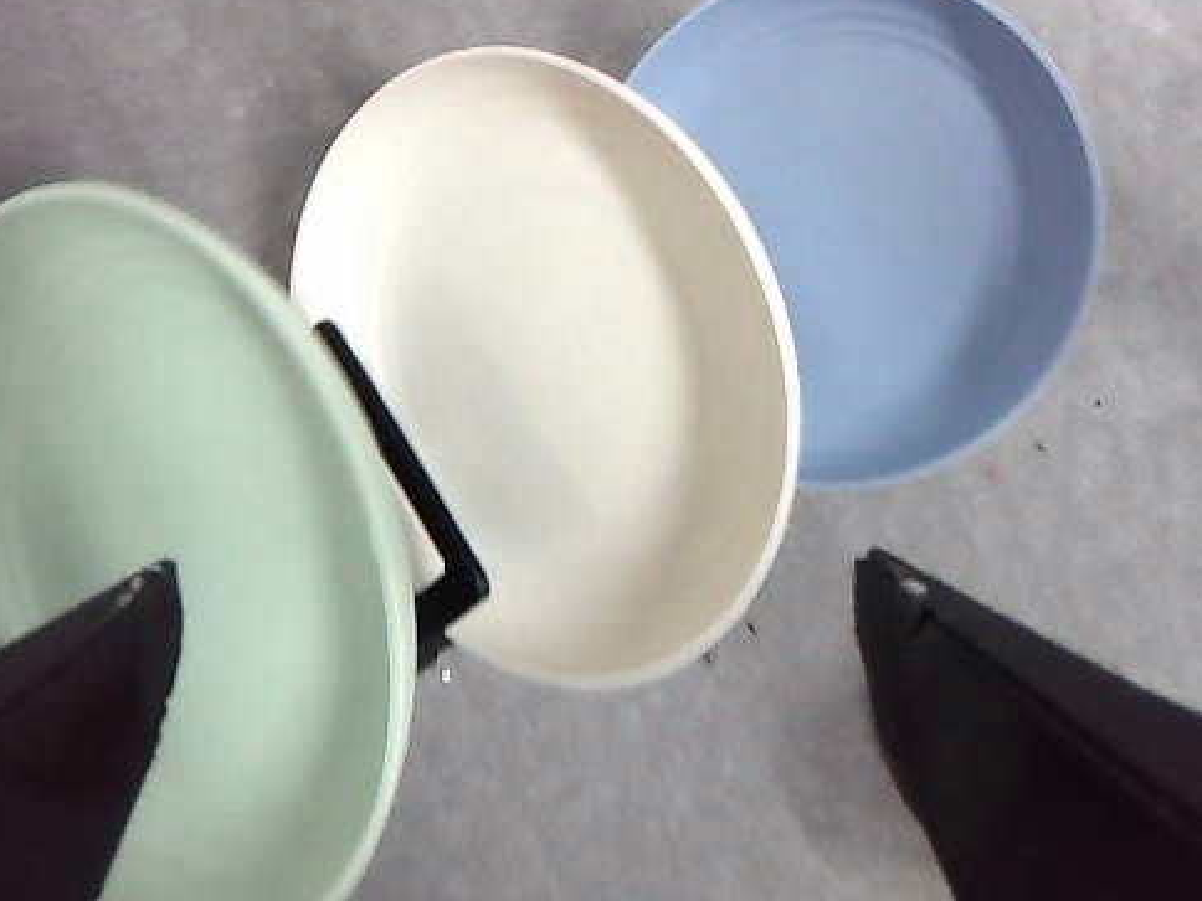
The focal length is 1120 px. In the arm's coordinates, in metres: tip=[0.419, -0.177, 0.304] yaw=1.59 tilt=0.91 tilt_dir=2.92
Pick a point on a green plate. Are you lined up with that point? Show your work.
Green plate: pixel (242, 539)
Spot straight below the gripper: (321, 807)
Offset right in the image ≈ -0.026 m
Offset up in the image ≈ 0.067 m
Image right, in the arm's axes = (cos(yaw), sin(yaw)) = (cos(1.59), sin(1.59)) = (-0.019, 1.000)
Image up, in the arm's axes = (-sin(yaw), cos(yaw)) = (-1.000, -0.019)
Move = offset right · image right + offset up · image up = -0.026 · (-0.019, 1.000) + 0.067 · (-1.000, -0.019) = (-0.067, -0.027) m
New position = tip + move = (0.419, -0.177) + (-0.067, -0.027) = (0.352, -0.204) m
Length of the move = √((-0.067)² + (-0.027)²) = 0.072 m
Lined up (within 0.02 m)? 0.072 ≥ 0.02, so no
